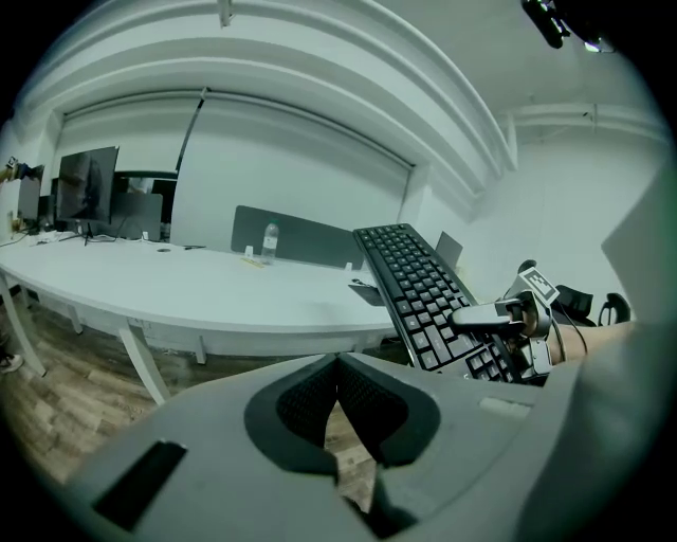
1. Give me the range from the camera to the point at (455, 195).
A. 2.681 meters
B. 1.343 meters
B
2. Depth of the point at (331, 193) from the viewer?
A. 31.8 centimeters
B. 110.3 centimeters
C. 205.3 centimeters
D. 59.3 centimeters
B
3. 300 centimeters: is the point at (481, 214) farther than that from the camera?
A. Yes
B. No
B
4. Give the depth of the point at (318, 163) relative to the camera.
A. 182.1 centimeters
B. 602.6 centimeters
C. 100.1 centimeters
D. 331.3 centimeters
C
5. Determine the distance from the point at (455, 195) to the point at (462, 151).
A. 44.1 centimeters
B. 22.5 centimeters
A
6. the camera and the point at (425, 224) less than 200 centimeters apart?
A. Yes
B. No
A
